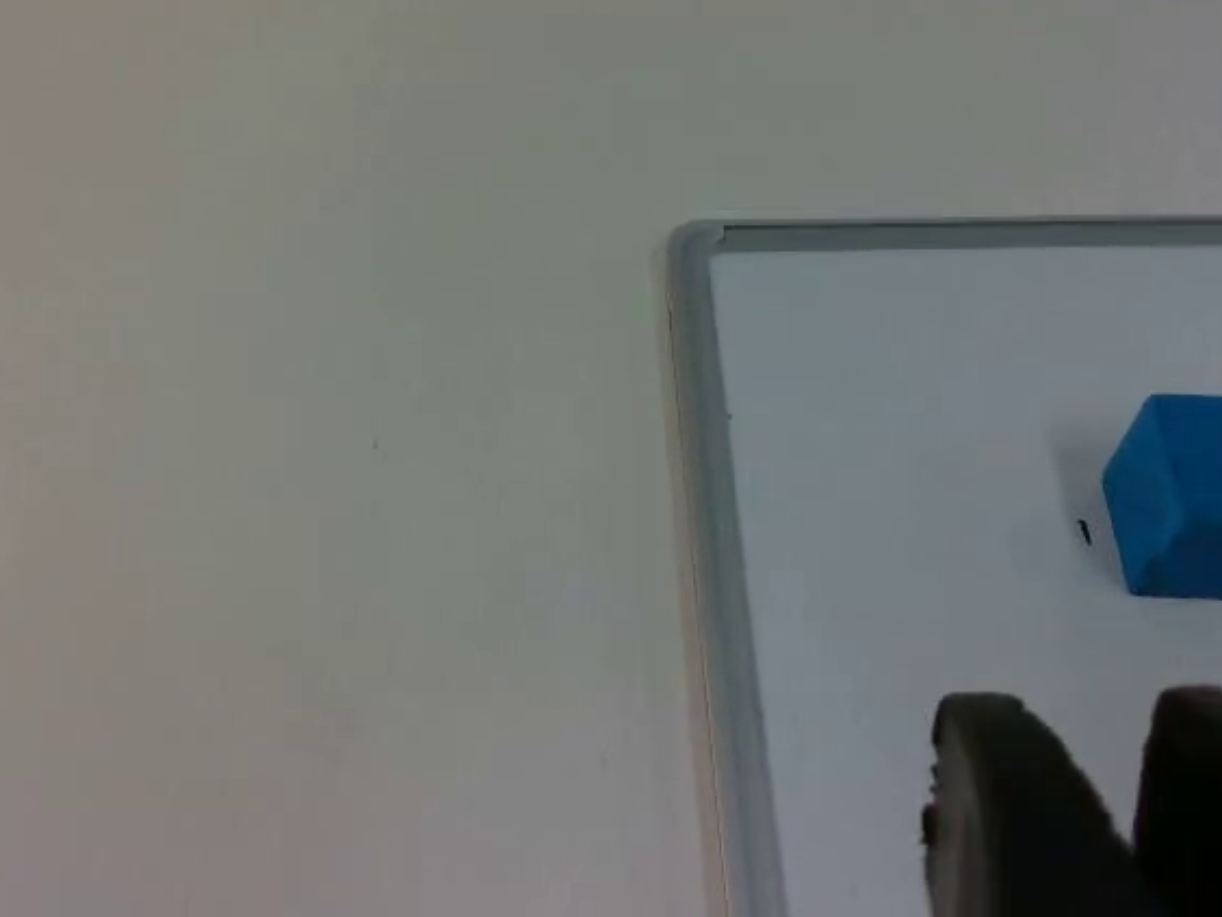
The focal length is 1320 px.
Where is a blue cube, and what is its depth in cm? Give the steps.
Pixel: (1179, 473)
Edges: (1178, 395), (1178, 595)
Span in pixels = 595 - 395 = 200 px
Actual span ≈ 6.6 cm
Distance = focal length * actual span / span in pixels = 1320 * 6.6 / 200 = 43.6 cm
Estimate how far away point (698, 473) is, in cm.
47.6
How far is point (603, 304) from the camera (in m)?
0.522
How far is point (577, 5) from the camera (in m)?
0.634
